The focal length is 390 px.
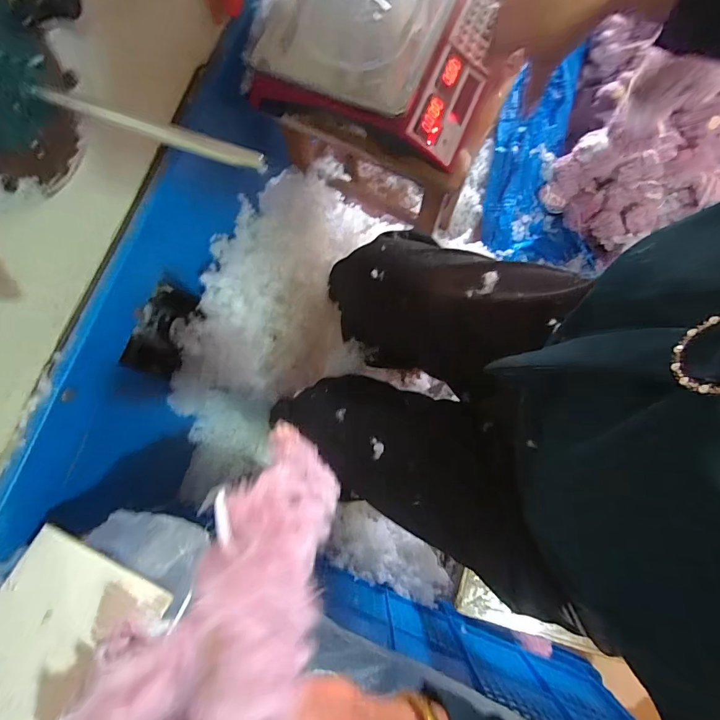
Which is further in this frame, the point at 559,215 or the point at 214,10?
the point at 559,215

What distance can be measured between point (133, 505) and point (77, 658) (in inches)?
14.85

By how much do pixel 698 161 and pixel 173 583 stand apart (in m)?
1.273

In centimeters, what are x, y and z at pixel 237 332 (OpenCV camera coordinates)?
(-19.8, -4.4, 63.3)

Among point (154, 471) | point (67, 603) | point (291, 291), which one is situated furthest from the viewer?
point (154, 471)

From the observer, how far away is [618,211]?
92.3 cm

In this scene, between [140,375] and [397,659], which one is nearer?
[397,659]

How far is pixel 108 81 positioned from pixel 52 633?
572mm

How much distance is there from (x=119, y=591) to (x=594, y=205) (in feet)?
3.912

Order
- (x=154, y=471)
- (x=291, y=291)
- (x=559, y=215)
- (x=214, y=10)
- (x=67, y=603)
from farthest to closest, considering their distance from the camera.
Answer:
(x=559, y=215)
(x=154, y=471)
(x=291, y=291)
(x=214, y=10)
(x=67, y=603)

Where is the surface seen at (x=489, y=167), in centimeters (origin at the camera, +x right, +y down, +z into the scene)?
(34.3, -51.1, 103.8)

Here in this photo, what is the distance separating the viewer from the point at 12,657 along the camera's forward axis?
412 mm

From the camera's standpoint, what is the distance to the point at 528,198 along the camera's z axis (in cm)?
97.5

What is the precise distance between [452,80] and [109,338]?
600 millimetres

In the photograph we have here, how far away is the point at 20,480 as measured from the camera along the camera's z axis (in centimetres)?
41.6

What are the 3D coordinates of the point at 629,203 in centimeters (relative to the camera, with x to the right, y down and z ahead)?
(63.0, -36.5, 91.7)

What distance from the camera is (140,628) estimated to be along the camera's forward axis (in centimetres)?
40.5

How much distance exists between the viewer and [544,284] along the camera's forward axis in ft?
1.436

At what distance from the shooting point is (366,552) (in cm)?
84.9

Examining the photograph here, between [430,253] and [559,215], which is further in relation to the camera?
[559,215]

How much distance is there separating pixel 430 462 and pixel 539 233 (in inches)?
32.61

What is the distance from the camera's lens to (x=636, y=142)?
0.851 m

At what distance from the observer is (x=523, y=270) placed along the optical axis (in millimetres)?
453
